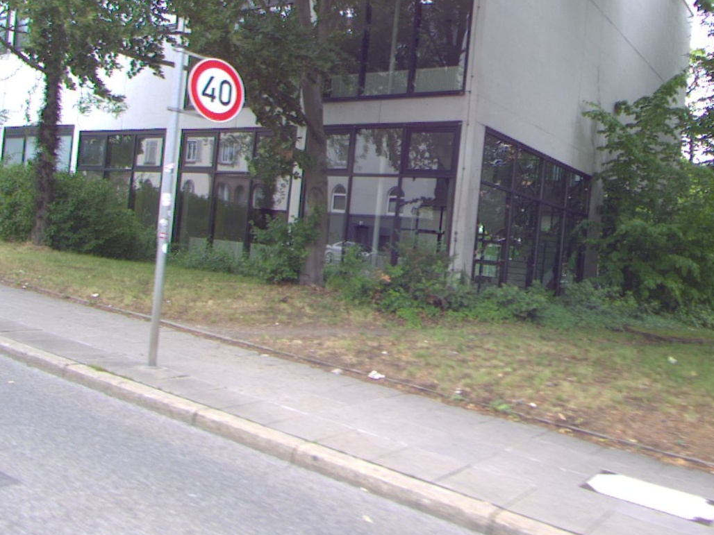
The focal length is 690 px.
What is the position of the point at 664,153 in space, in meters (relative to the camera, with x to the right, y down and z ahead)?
(9.48, -3.39, 20.08)

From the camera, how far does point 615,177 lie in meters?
19.2

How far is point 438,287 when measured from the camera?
36.4ft

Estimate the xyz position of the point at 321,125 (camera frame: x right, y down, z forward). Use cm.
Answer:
(-62, -255, 1302)

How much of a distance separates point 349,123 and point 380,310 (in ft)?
19.7

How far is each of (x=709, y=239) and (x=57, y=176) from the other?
16.5 m

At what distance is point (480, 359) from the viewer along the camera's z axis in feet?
24.9

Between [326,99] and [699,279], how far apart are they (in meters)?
10.0

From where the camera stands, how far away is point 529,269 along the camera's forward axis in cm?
1965

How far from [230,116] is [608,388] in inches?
183

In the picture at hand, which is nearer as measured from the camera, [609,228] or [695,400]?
[695,400]

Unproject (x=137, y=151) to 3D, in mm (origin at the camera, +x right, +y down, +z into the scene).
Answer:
(-6153, -3181, 20482)

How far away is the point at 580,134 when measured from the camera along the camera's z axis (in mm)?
17796

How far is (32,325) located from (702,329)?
45.6ft

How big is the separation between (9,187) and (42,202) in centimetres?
152

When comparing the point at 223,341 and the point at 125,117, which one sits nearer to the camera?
the point at 223,341

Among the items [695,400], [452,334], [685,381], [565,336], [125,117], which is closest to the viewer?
[695,400]

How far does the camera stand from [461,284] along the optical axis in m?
13.4

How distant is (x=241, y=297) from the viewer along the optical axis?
36.9ft

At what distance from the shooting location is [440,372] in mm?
7145

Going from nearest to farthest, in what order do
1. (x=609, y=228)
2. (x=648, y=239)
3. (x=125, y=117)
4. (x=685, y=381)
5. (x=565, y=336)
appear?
(x=685, y=381) < (x=565, y=336) < (x=648, y=239) < (x=609, y=228) < (x=125, y=117)

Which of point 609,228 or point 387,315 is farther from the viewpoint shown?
point 609,228

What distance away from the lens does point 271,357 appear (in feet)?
25.9
